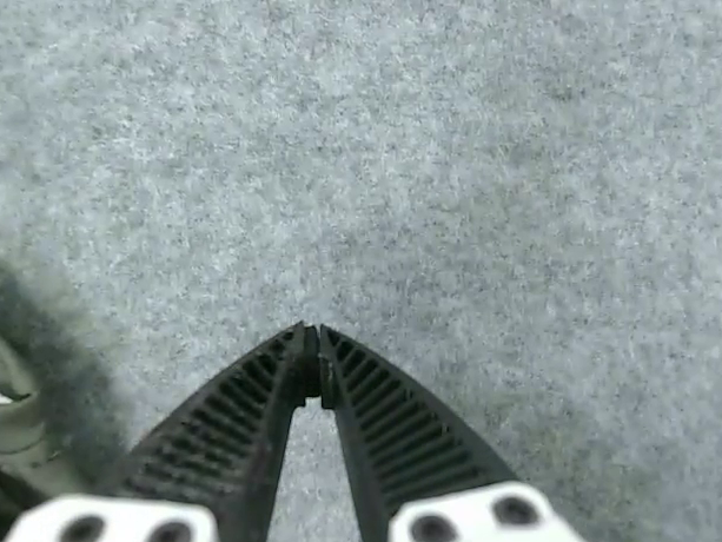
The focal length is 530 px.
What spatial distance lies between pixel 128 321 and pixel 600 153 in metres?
0.166

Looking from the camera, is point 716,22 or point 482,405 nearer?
point 482,405

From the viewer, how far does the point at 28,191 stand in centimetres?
17.0

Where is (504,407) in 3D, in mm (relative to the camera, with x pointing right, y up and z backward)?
(44, -42, -167)

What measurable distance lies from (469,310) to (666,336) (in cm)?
6.5

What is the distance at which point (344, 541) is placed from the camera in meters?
0.156

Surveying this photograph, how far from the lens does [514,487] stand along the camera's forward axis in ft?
0.268

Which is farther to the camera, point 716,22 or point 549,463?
point 716,22

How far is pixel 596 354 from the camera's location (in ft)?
0.567

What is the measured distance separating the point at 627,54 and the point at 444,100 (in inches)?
2.76

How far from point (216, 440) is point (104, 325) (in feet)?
0.296

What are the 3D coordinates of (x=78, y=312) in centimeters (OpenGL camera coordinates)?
(-8.7, -1.3, -16.4)

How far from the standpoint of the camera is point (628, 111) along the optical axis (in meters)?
0.192

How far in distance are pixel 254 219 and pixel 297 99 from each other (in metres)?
0.045

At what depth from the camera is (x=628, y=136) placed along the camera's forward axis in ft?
0.623

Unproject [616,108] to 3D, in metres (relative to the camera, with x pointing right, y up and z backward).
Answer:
(0.091, 0.057, -0.192)

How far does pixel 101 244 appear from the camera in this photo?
169 millimetres

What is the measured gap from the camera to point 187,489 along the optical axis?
0.082 metres

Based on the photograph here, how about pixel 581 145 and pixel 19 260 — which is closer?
pixel 19 260

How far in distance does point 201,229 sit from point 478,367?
0.324 feet

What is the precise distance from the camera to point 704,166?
18.9 centimetres
